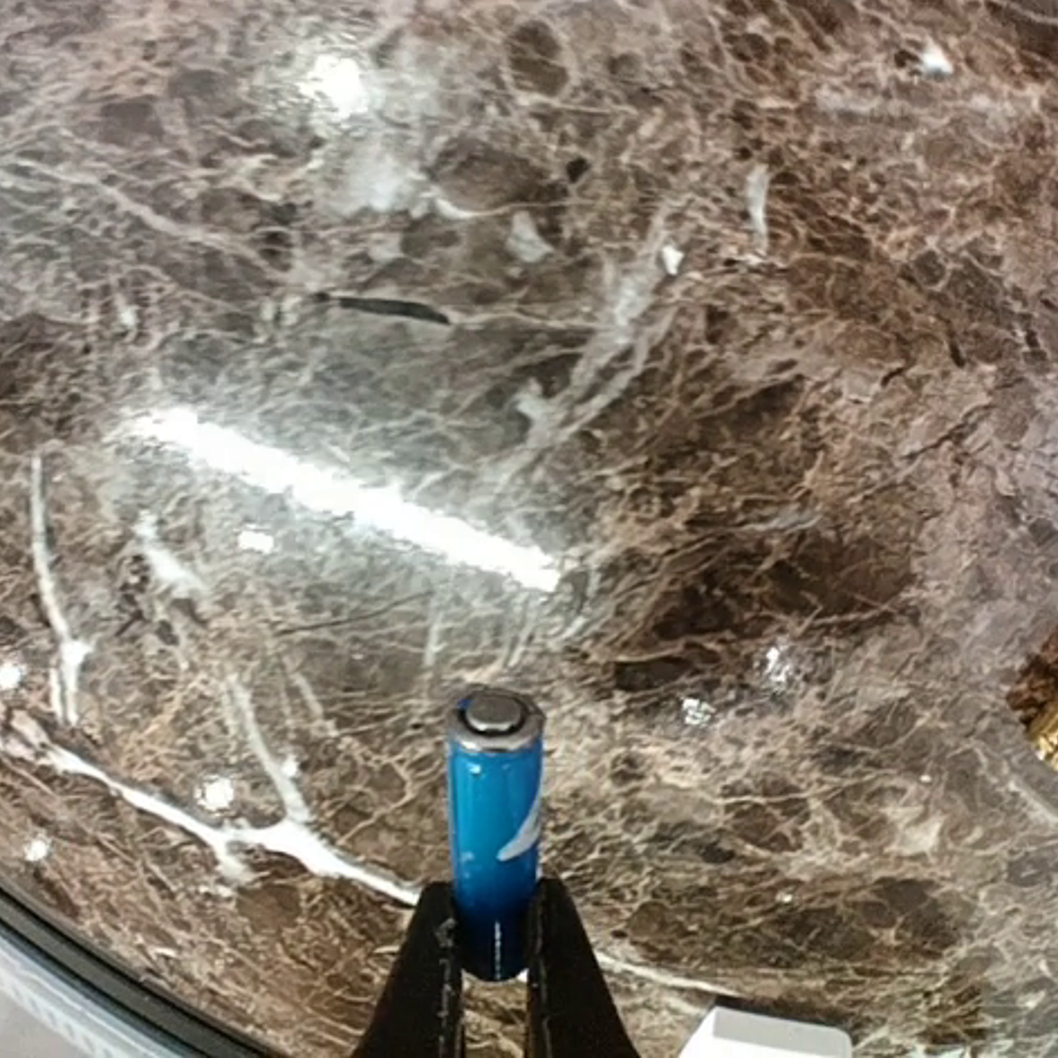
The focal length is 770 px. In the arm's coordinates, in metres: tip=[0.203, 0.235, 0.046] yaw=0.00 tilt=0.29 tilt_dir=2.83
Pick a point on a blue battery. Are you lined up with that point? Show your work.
Blue battery: at (494, 722)
Where the gripper would land: (492, 910)
Error right in the picture ≈ 0.002 m
Error up in the picture ≈ 0.036 m
Picture right, in the arm's axes = (cos(yaw), sin(yaw)) = (cos(0.00), sin(0.00)) = (1.000, 0.000)
Picture up, in the arm's axes = (-sin(yaw), cos(yaw)) = (0.000, 1.000)
Move = error right * picture right + error up * picture up = 0.002 * (1.000, 0.000) + 0.036 * (0.000, 1.000) = (0.002, 0.036) m
Goal = tip + move = (0.203, 0.235) + (0.002, 0.036) = (0.205, 0.271) m
Distance to move = sqrt(0.002^2 + 0.036^2) = 0.036 m
Lined up (within 0.02 m)? 0.036 >= 0.02, so no
